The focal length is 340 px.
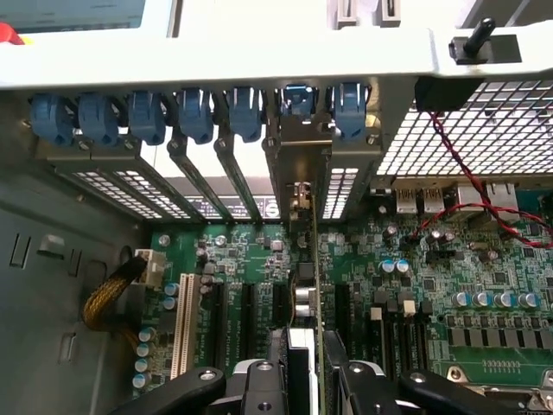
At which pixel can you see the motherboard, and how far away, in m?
[450, 284], 0.222 m

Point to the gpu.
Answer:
(308,290)

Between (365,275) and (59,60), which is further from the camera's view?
(365,275)

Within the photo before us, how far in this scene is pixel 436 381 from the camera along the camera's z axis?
102mm

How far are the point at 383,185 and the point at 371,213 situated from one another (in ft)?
0.093

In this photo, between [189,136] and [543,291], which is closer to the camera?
[189,136]

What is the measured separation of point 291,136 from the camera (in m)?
0.138

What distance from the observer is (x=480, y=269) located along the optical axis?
22.3 cm

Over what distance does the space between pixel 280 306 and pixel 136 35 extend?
245 millimetres

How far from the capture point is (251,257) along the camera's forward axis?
238 millimetres

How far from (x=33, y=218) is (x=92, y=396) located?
0.360 ft

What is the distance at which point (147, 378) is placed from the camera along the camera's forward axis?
21.4 cm

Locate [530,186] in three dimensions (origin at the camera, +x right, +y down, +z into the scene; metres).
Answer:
(0.165, -0.016, 0.218)

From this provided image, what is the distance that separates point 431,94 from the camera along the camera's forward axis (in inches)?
4.37

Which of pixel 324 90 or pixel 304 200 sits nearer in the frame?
pixel 324 90

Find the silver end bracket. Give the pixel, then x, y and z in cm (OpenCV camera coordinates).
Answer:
(304, 161), at (1.2, -2.2, 14.8)

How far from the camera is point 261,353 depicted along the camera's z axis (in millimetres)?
218

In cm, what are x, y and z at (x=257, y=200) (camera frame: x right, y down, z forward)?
(-1.4, -0.8, 25.1)

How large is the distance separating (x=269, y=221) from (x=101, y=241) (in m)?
0.108

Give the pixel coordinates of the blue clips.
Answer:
(299,98)

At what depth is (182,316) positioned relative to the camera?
0.217m
